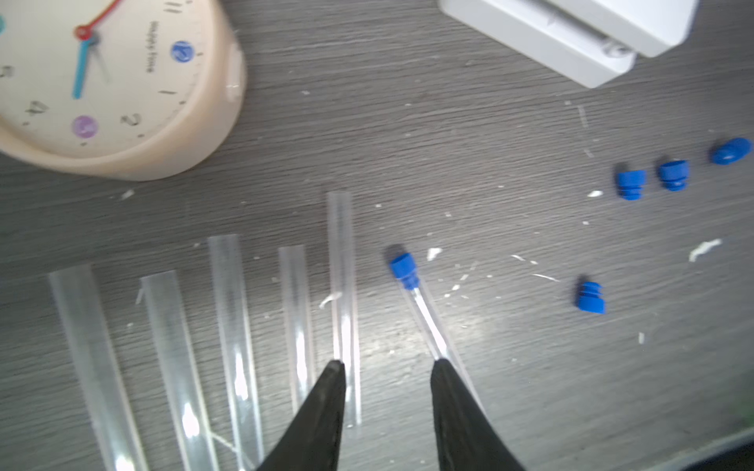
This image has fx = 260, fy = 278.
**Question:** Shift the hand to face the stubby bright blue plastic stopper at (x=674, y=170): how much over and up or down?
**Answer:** 23.2 cm to the right, then 3.3 cm up

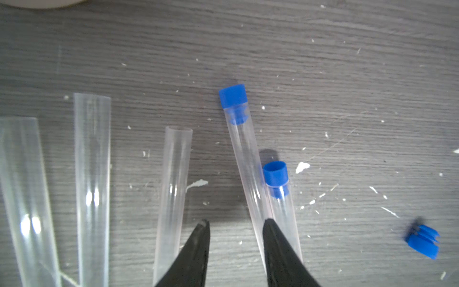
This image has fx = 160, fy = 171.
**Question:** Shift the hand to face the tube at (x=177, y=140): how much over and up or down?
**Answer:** 3.4 cm to the left, then 4.1 cm up

